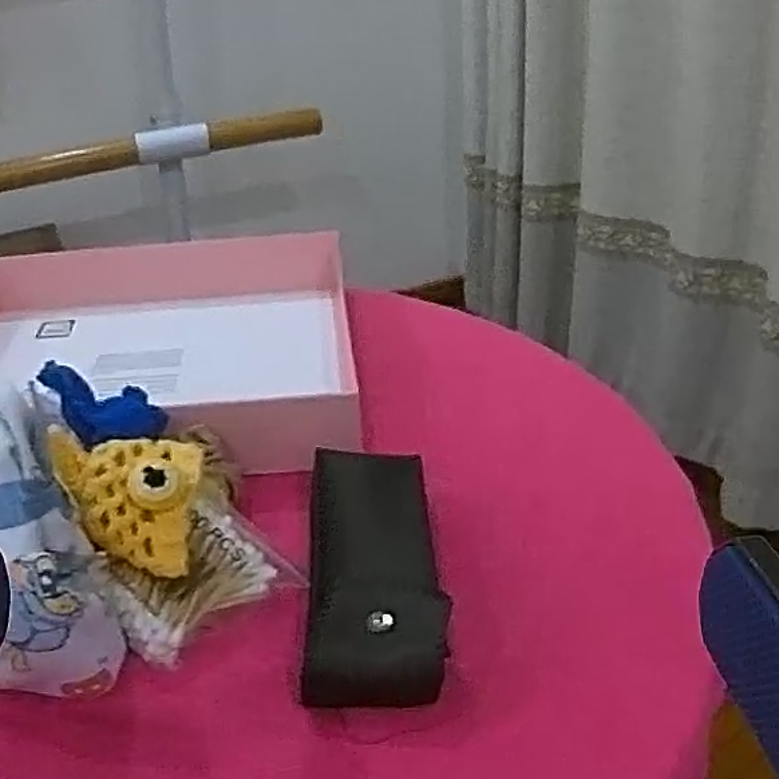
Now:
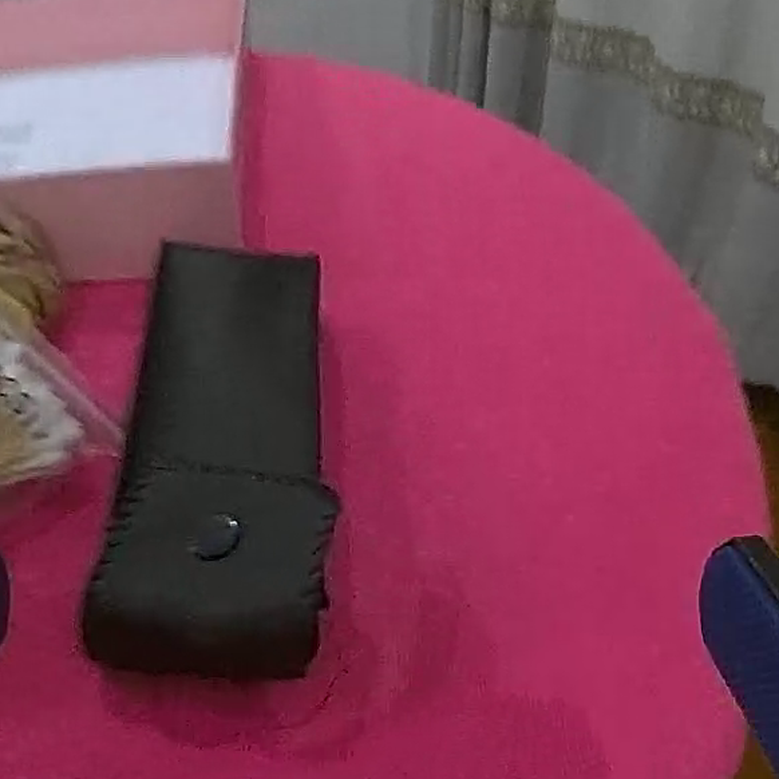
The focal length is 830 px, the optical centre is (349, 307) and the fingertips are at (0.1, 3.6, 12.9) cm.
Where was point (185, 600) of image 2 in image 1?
[360, 659]
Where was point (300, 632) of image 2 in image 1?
[432, 675]
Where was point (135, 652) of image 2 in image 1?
[330, 693]
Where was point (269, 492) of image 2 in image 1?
[407, 596]
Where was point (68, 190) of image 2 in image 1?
[238, 411]
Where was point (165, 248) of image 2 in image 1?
[318, 453]
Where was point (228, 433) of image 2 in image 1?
[377, 563]
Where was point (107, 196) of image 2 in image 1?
[266, 415]
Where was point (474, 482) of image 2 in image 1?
[533, 592]
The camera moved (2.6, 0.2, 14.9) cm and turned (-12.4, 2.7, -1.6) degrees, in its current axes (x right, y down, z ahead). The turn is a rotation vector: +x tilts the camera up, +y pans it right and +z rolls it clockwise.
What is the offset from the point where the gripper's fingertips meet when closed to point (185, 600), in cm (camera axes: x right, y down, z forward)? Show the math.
Same point in image 1: (360, 659)
Lens distortion: too large to triangulate
Depth by eye ~ 17.7 cm
Right of the camera ~ -3.7 cm
Down from the camera ~ 6.6 cm
Offset = (right, down, depth) - fingertips = (-3.7, 6.6, 17.7) - (0.1, 3.6, 12.9) = (-3.8, 3.0, 4.8) cm
Between the fingers? no
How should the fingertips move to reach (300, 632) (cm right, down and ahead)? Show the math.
Same point in image 1: (432, 675)
Lens distortion: too large to triangulate
Depth by eye ~ 17.6 cm
Right of the camera ~ -1.1 cm
Down from the camera ~ 7.3 cm
Offset = (right, down, depth) - fingertips = (-1.1, 7.3, 17.6) - (0.1, 3.6, 12.9) = (-1.2, 3.7, 4.7) cm
Between the fingers? no
